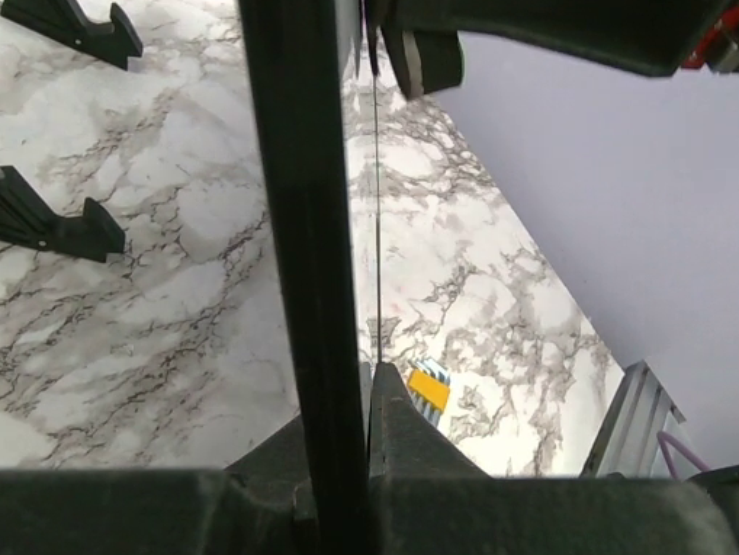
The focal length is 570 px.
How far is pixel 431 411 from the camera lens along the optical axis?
39.9 centimetres

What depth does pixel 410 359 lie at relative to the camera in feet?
1.379

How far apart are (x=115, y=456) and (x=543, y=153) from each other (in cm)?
55.8

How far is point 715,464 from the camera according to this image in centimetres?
66.7

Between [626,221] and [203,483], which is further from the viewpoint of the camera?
[626,221]

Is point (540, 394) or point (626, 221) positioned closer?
point (540, 394)

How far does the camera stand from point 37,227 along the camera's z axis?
0.273 metres

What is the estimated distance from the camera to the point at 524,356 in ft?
1.721

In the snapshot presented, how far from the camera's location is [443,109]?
67.5 cm

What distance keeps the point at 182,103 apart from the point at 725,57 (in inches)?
13.36

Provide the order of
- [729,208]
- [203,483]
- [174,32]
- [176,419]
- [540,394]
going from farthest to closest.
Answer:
[729,208]
[540,394]
[174,32]
[176,419]
[203,483]

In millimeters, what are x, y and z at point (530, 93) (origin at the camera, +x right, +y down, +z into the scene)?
(183, -208, 646)

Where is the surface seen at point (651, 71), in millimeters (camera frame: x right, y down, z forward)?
(77, -56, 154)

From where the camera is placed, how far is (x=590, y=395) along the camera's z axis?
22.44 inches

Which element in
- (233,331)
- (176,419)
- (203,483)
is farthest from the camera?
(233,331)

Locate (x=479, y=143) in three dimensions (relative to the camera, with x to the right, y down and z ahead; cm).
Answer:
(13.4, -16.2, 69.2)

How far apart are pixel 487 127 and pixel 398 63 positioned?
0.558 meters

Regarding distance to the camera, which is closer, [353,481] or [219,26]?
[353,481]

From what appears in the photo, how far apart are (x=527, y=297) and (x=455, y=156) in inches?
6.94

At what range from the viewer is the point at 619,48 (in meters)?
0.151

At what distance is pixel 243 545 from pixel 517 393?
479 millimetres

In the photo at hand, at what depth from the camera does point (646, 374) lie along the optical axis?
670 millimetres

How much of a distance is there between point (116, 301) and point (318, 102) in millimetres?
284
